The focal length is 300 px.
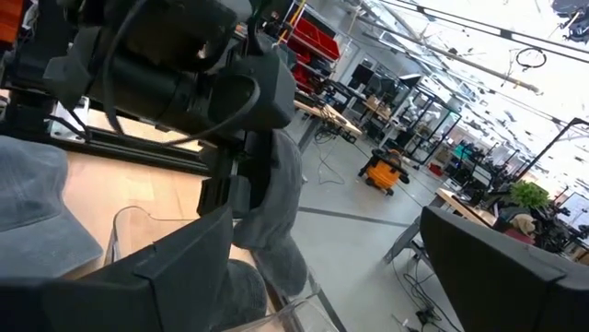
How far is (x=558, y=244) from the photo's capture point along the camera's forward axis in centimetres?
211.6

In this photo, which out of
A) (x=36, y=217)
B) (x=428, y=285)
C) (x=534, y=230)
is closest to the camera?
(x=36, y=217)

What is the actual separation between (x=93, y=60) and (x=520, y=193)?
8.602 ft

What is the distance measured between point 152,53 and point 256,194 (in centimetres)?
12.8

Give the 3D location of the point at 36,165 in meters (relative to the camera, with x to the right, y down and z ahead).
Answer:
(-0.321, -0.002, 0.359)

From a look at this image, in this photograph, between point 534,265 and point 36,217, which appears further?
point 36,217

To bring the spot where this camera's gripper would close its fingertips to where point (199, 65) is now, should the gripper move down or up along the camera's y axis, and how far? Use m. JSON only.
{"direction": "up", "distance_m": 0.086}

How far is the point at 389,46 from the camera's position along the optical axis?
17.266 ft

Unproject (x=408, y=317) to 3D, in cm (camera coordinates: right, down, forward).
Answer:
(81.4, 108.8, 211.8)

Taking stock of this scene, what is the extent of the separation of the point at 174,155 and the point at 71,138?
19.0 centimetres

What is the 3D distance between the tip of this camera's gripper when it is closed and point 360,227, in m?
2.940

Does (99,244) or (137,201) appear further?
(137,201)

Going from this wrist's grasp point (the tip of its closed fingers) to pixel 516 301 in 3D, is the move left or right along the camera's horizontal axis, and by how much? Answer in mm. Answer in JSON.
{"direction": "right", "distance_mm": 38}

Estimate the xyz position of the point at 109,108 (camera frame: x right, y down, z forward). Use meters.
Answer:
(-0.125, -0.039, 0.195)

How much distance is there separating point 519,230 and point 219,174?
8.493ft

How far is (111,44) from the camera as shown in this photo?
0.558ft

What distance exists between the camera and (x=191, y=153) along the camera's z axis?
705 mm

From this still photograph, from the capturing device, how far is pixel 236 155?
0.843 feet

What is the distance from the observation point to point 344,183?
3.737m

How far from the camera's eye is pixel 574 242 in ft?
7.176

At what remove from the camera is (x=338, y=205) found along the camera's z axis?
10.153 ft

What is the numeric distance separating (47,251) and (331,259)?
2.074m

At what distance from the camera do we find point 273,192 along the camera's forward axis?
9.67 inches

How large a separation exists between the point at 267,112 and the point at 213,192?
8.1 centimetres

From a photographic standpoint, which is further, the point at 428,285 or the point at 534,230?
the point at 428,285

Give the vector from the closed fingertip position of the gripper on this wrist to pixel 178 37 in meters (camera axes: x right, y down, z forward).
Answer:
(-0.078, -0.092, 0.057)

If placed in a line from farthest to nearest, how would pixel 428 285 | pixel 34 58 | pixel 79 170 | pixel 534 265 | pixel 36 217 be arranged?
pixel 428 285 > pixel 79 170 > pixel 34 58 > pixel 36 217 > pixel 534 265
